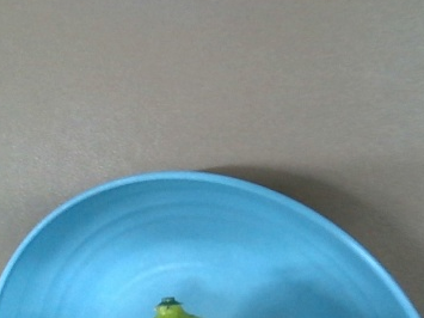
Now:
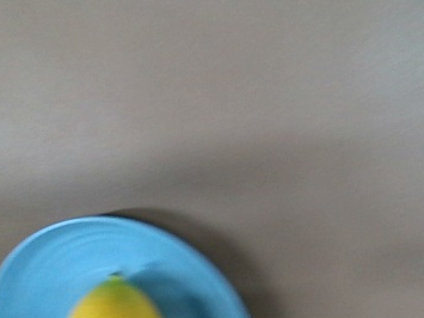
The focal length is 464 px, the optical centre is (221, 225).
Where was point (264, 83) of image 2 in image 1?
out of view
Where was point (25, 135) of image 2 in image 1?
[53, 59]
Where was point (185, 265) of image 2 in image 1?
[311, 262]
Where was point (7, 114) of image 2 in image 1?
[27, 28]
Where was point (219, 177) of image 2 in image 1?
[374, 110]
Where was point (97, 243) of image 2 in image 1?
[160, 225]
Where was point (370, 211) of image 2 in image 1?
out of view
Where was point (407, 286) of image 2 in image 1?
out of view
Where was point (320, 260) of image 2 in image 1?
out of view
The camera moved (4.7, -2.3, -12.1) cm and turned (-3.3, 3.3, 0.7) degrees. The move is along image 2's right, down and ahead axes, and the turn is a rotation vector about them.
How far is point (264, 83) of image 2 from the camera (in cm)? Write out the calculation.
Match in image 1: out of view, so can't triangulate
Estimated depth ≈ 27.1 cm
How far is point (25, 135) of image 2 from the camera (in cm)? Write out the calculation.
Match in image 1: (53, 59)
Lens distortion: small
With the camera's turn undone = (53, 59) rotated by (3.3, -3.3, -0.7) degrees = (15, 26)
Disparity in y = 26 − 135 = -109 px
Pixels from centre = 26 − 225 = -199 px
Depth = (focal length × move down − pixels from centre × move ahead) / disparity = (464 × (-2.3) − (-199) × (-12.1)) / (-109) = (-1067.2 − 2407.9) / (-109) = -3475.1 / (-109) = 31.9 cm
